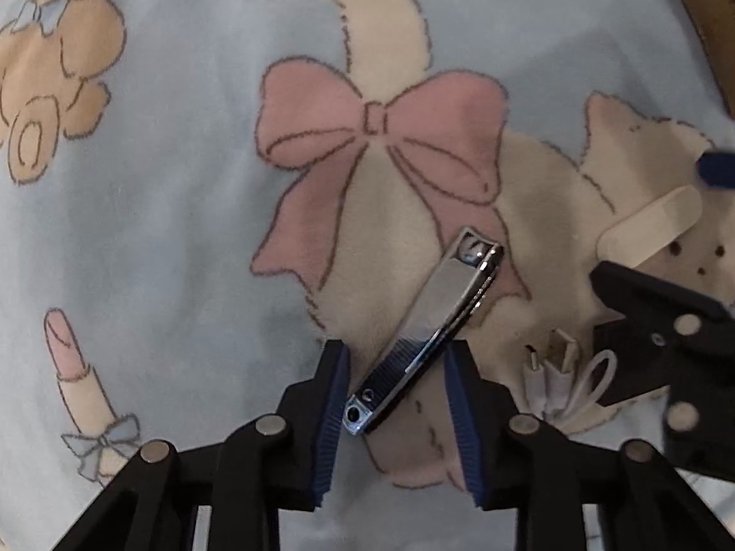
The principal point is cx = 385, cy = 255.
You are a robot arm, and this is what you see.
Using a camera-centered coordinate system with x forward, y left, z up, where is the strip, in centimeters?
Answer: (13.1, -10.0, 0.8)
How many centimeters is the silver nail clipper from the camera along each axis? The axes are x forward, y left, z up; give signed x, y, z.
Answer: (12.0, -1.3, -2.4)
